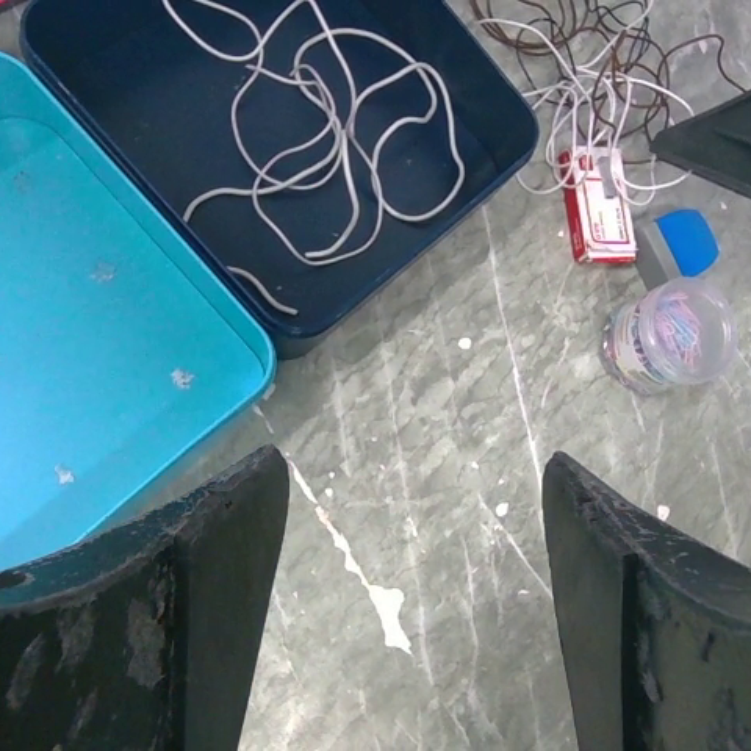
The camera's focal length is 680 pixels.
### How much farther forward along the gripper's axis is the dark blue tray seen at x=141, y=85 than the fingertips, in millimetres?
approximately 253 mm

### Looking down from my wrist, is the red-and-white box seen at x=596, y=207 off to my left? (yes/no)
no

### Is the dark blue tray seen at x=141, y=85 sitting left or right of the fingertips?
left

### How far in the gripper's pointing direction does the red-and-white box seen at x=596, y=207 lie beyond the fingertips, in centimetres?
approximately 26.1 cm

